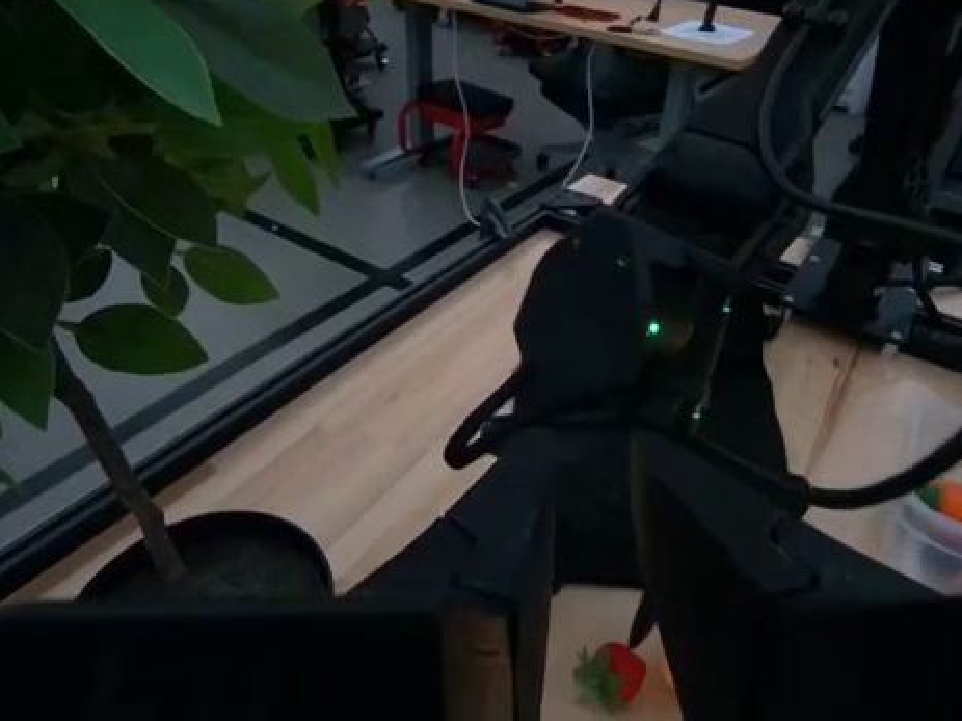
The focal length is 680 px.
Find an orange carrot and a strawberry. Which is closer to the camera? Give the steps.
Orange carrot: pixel (952, 499), depth ~ 47.0 cm
Strawberry: pixel (609, 670), depth ~ 39.8 cm
Compare the depths: 39.8 < 47.0
Answer: strawberry
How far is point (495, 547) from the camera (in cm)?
6.8
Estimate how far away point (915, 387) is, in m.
0.635
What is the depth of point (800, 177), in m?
0.329
